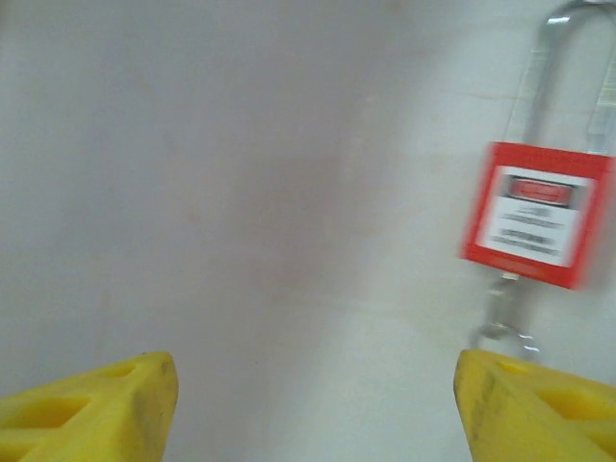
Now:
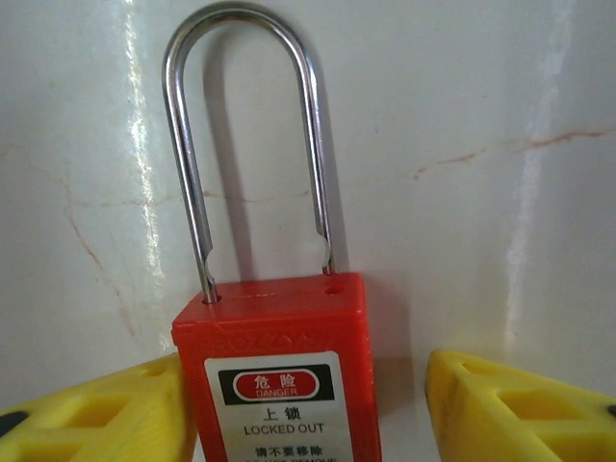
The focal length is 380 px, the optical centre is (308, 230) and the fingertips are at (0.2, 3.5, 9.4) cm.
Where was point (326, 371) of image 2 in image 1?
[579, 190]
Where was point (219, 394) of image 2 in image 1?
[499, 188]
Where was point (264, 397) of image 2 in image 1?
[527, 196]
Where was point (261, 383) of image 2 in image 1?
[529, 188]
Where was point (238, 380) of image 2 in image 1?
[515, 183]
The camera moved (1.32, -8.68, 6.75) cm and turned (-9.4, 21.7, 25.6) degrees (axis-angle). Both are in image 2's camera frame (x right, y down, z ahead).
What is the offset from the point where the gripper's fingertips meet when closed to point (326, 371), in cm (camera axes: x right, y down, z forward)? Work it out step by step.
In image 1: (579, 190)
Lens distortion: small
Without the rotation = (579, 190) rotated by (9.4, -21.7, -25.6) degrees = (363, 65)
Disparity in y = 65 − 371 = -306 px
Pixels from centre = 65 − 230 = -165 px
Depth = (focal length × move down − pixels from centre × move ahead) / disparity = (380 × (-8.68) − (-165) × 6.75) / (-306) = (-3298.4 − (-1113.75)) / (-306) = -2184.65 / (-306) = 7.1 cm
Right of the camera = (x − centre x) × depth / focal length = (326 − 308) × 7.1 / 380 = 0.3 cm
Down from the camera = (y − centre y) × depth / focal length = (371 − 230) × 7.1 / 380 = 2.6 cm
From the fingertips = (right, down, depth) − fingertips = (0.3, 2.6, 7.1) − (0.2, 3.5, 9.4) = (0.1, -0.9, -2.3) cm
Between the fingers? maybe
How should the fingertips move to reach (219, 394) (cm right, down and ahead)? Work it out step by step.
In image 1: (499, 188)
Lens distortion: small
Without the rotation = (499, 188) rotated by (9.4, -21.7, -25.6) degrees = (302, 87)
Disparity in y = 87 − 394 = -307 px
Pixels from centre = 87 − 230 = -143 px
Depth = (focal length × move down − pixels from centre × move ahead) / disparity = (380 × (-8.68) − (-143) × 6.75) / (-307) = (-3298.4 − (-965.25)) / (-307) = -2333.15 / (-307) = 7.6 cm
Right of the camera = (x − centre x) × depth / focal length = (219 − 308) × 7.6 / 380 = -1.8 cm
Down from the camera = (y − centre y) × depth / focal length = (394 − 230) × 7.6 / 380 = 3.3 cm
From the fingertips = (right, down, depth) − fingertips = (-1.8, 3.3, 7.6) − (0.2, 3.5, 9.4) = (-2.0, -0.2, -1.8) cm
Between the fingers? yes
